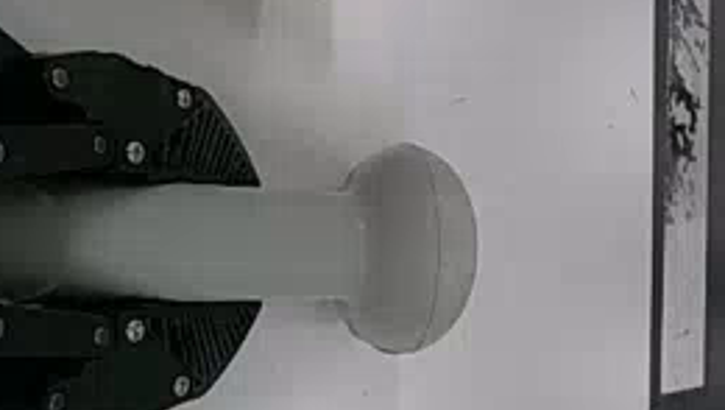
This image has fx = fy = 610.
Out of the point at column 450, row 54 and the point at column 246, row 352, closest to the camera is the point at column 246, row 352.
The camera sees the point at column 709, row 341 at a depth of 231.3 cm.
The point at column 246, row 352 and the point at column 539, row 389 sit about 18.4 cm from each other.
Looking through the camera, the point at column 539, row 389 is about 32.9 cm away.
